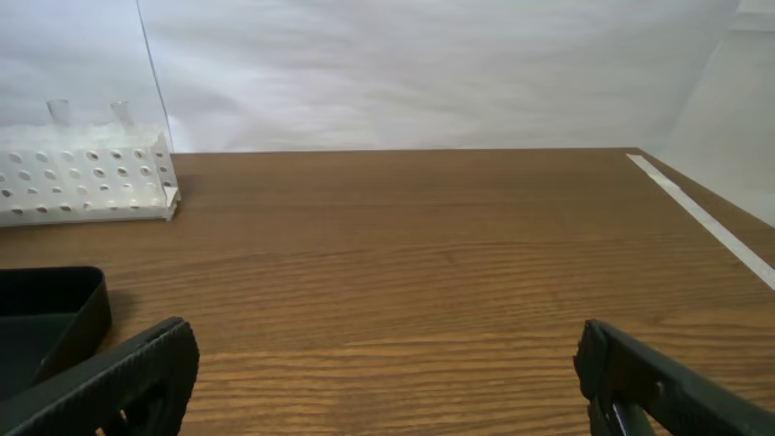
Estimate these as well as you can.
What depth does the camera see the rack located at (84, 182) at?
Around 40 centimetres
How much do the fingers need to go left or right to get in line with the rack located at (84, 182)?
Left 31 centimetres
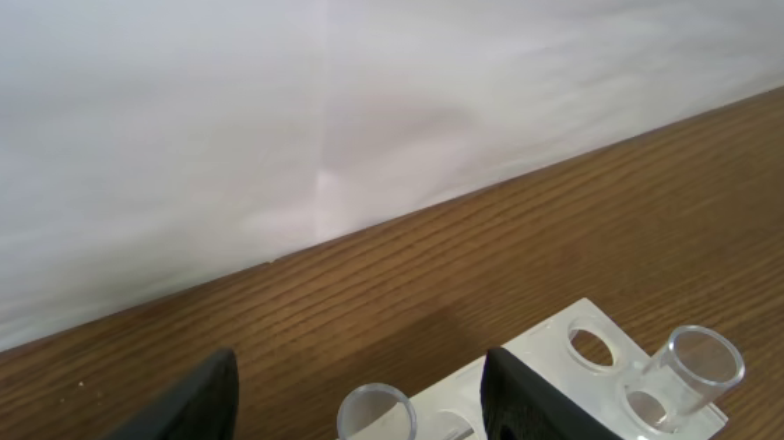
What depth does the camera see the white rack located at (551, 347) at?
Around 15 centimetres
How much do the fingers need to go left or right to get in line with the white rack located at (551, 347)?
Right 6 centimetres
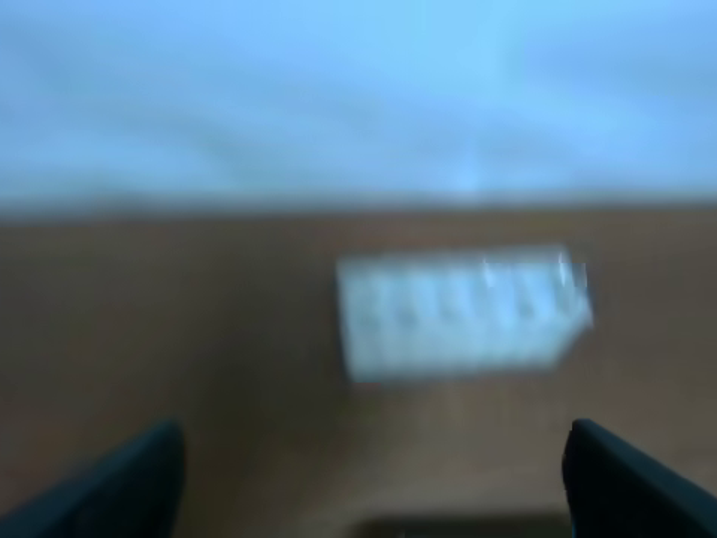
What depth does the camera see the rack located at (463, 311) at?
Around 37 centimetres
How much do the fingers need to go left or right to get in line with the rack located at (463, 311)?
Right 6 centimetres
